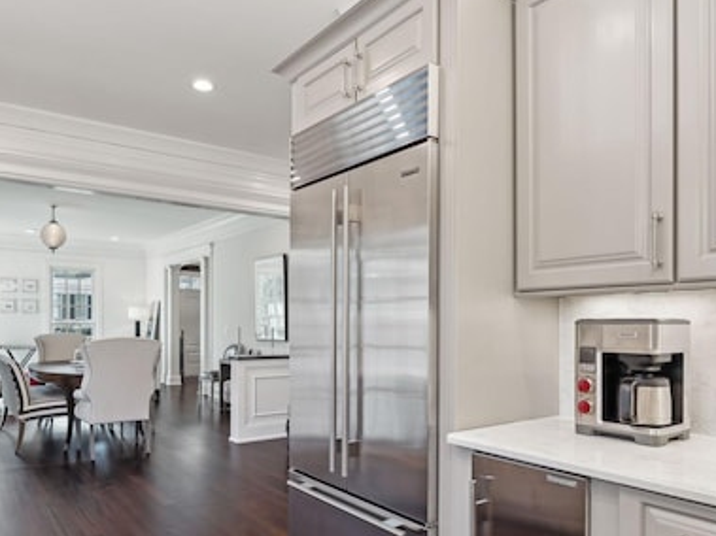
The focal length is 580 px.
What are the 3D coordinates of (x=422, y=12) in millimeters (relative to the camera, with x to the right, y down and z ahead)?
(218, -864, 2061)

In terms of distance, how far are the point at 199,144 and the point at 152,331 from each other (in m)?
6.39

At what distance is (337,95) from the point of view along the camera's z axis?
2.42 m

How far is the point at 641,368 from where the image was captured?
1.78m

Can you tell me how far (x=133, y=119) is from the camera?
15.2ft

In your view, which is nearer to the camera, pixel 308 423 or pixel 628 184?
pixel 628 184

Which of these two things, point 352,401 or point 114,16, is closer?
point 352,401

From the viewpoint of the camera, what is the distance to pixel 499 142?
2.06 meters

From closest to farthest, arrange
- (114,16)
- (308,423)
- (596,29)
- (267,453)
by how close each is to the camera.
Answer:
(596,29)
(308,423)
(114,16)
(267,453)

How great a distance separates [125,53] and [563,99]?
2681mm

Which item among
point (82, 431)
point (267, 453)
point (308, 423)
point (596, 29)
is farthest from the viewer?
point (82, 431)

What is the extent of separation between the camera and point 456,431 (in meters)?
1.82

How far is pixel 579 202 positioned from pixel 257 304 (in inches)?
251

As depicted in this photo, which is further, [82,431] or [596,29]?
[82,431]

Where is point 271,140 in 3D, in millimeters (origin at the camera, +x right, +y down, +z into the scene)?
(-768, -1105, 5193)

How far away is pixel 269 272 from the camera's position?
7.59 meters

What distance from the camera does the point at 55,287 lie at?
33.4 feet

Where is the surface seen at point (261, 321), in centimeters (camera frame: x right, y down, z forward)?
(-131, 75, 775)

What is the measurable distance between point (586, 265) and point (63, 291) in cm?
1036

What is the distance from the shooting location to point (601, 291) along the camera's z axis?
1.82 metres

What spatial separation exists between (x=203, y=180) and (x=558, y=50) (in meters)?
3.93

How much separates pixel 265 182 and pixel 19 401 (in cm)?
307

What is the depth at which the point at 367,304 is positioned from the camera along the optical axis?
83.9 inches
